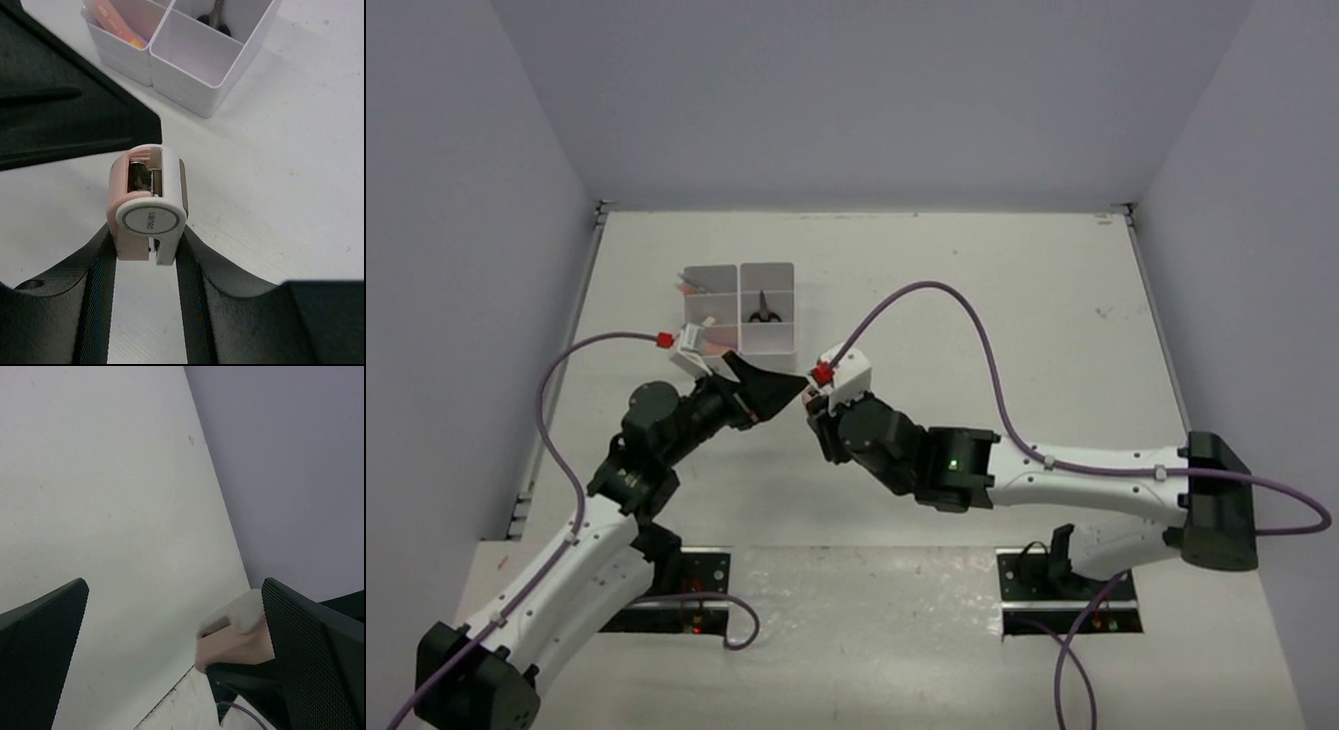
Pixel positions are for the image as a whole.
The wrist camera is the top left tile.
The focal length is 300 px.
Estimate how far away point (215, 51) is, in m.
0.34
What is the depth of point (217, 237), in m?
0.34
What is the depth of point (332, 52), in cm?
40.2
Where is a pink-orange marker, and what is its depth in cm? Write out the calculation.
Position in the image: (116, 19)
Edges: (105, 31), (121, 17)
Apparent span = √((121 − 105)² + (31 − 17)²) = 21 px
Real span ≈ 2.4 cm
Distance from the camera = focal length × real span / apparent span = 300 × 2.4 / 21 = 34.3 cm
